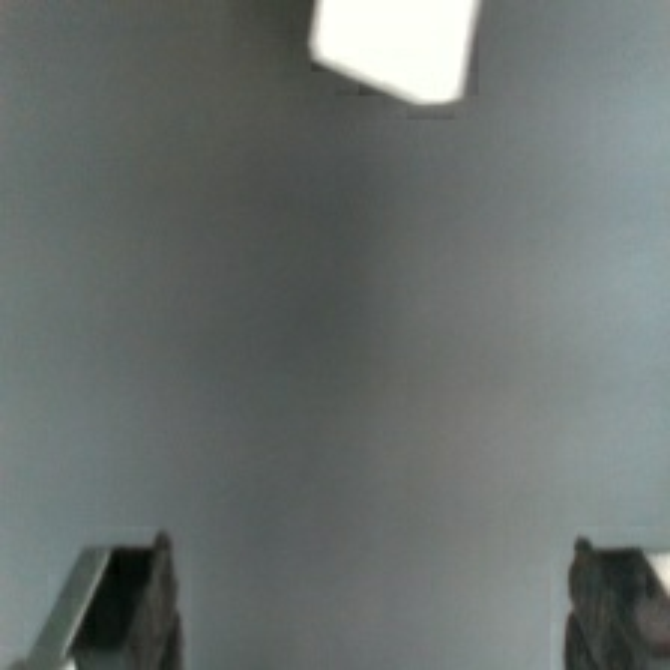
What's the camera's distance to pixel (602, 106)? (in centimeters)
Depth: 13.7 centimeters.
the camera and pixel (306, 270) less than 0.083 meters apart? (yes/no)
No.
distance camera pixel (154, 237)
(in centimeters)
About 13.5 centimeters from the camera.
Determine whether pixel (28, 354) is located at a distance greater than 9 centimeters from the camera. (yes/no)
Yes.
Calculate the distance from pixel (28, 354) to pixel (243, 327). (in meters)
Somewhere around 0.064 meters.
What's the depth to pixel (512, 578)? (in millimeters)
Roughly 157 millimeters from the viewpoint.
